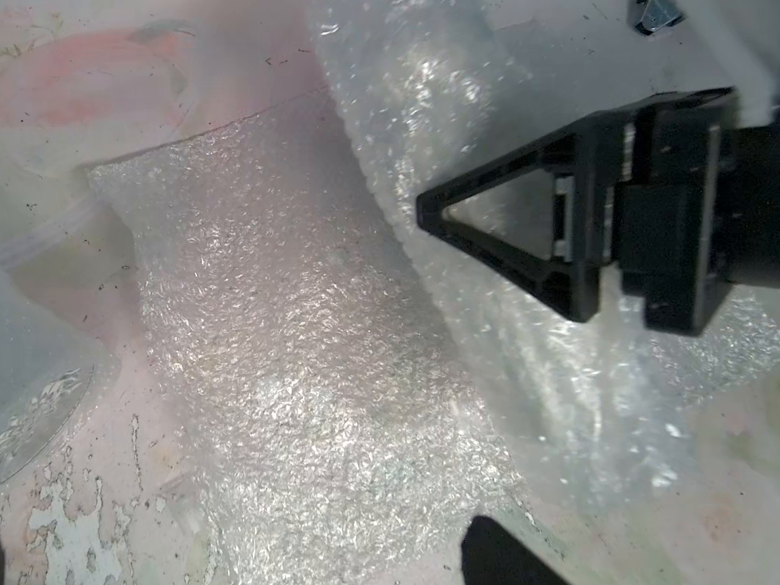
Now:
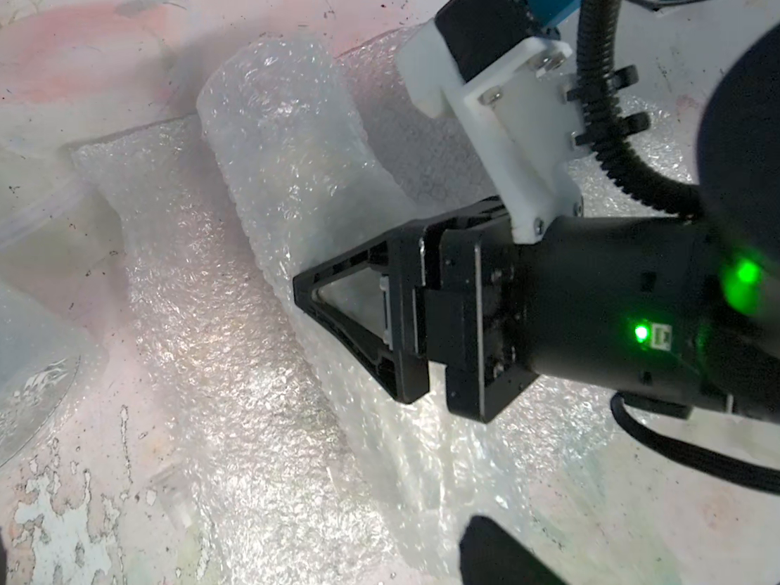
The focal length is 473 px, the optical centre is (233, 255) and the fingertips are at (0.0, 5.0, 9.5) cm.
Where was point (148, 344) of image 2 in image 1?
[158, 355]
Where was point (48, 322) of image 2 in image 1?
[64, 332]
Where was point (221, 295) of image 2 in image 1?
[229, 308]
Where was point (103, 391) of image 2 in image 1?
[115, 400]
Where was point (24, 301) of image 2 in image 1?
[41, 313]
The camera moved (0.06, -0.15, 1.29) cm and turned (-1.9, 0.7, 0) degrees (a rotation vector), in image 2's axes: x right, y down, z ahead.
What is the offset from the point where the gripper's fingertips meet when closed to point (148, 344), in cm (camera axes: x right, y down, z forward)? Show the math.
In image 1: (158, 355)
Lens distortion: small
Without the rotation = (158, 355) rotated by (1.9, -0.7, 0) degrees = (153, 339)
Shift in x = 153 - 148 = 5 px, too small to triangulate
Depth by eye ≈ 30.6 cm
Right of the camera ≈ -5.5 cm
Down from the camera ≈ 5.4 cm
Offset = (right, down, depth) - fingertips = (-5.5, 5.4, 30.6) - (0.0, 5.0, 9.5) = (-5.5, 0.4, 21.1) cm
If I closed now, would that point be between the fingertips? no
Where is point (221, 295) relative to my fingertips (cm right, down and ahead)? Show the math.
In image 1: (229, 308)
Lens distortion: small
Without the rotation = (229, 308) rotated by (1.9, -0.7, 0) degrees = (223, 292)
Shift in y = 292 - 295 = -3 px, too small to triangulate
Depth by eye ≈ 31.5 cm
Right of the camera ≈ -0.7 cm
Down from the camera ≈ 2.5 cm
Offset = (right, down, depth) - fingertips = (-0.7, 2.5, 31.5) - (0.0, 5.0, 9.5) = (-0.7, -2.5, 22.0) cm
If I closed now, would that point be between the fingertips? no
